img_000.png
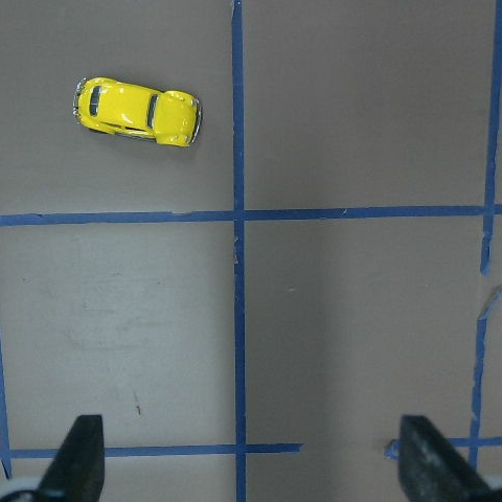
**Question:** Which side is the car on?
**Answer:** left

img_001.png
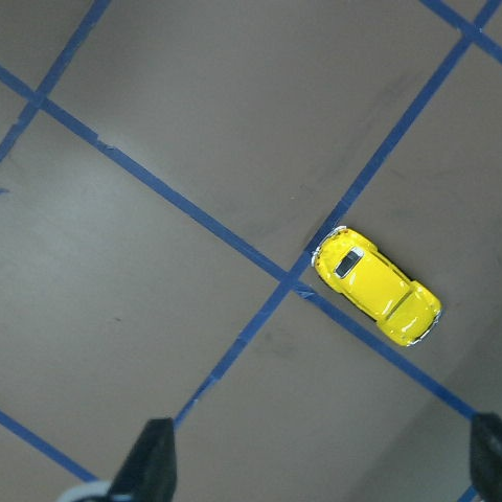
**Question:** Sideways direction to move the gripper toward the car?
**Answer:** right

